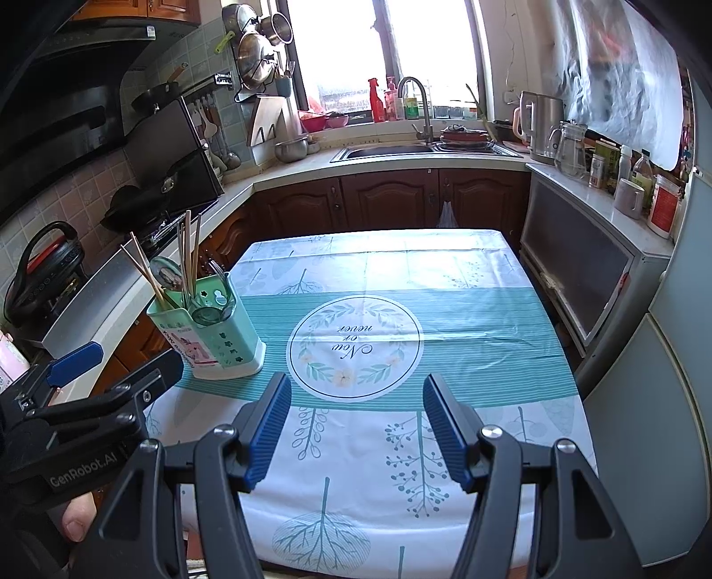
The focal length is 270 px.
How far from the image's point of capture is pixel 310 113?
4.192 feet

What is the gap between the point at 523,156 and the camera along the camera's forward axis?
0.918m

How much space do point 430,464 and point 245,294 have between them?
19.13 inches

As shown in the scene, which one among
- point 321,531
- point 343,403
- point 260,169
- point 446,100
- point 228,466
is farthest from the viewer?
point 446,100

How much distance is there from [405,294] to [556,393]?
309 mm

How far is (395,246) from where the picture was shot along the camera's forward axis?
0.618 meters

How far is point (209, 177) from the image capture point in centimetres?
87.4

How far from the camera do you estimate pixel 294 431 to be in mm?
317

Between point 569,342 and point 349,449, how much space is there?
803mm

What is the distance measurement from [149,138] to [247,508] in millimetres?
1304

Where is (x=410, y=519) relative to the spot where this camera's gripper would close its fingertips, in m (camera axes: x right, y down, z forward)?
(0.056, 0.188, 0.088)

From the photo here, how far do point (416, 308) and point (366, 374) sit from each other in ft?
0.501

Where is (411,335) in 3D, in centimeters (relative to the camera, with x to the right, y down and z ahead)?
(8.5, 4.6, 41.4)

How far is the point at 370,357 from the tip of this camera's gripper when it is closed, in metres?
0.270

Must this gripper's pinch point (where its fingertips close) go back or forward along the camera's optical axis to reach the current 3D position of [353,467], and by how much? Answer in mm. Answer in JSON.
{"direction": "forward", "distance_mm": 145}

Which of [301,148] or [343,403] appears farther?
[301,148]

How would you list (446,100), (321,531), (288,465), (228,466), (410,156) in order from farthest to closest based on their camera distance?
(446,100)
(410,156)
(288,465)
(321,531)
(228,466)

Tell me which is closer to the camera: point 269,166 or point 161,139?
point 161,139

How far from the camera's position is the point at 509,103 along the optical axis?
1.152 m

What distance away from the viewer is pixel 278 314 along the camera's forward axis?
49.6 centimetres

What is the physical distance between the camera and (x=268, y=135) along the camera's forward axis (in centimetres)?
113.3

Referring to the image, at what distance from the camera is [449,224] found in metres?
1.038

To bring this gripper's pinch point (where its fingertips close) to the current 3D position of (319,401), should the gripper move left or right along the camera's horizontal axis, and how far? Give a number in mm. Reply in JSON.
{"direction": "left", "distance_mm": 50}

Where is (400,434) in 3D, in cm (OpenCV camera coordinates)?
(5.2, 15.4, 29.8)

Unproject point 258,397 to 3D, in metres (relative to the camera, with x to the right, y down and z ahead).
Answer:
(-0.142, 0.132, 0.362)

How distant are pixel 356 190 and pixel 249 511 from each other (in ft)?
3.403

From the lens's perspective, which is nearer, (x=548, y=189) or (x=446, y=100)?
(x=548, y=189)
